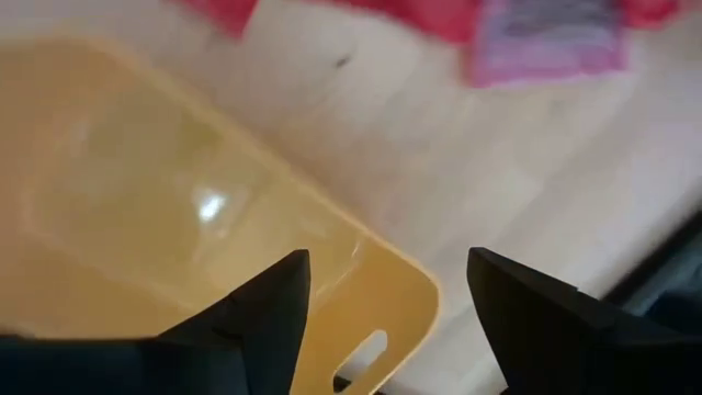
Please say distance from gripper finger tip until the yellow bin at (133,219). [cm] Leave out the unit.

16.1

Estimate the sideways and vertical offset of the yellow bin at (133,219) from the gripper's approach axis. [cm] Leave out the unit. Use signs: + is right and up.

[-13.5, -2.4]

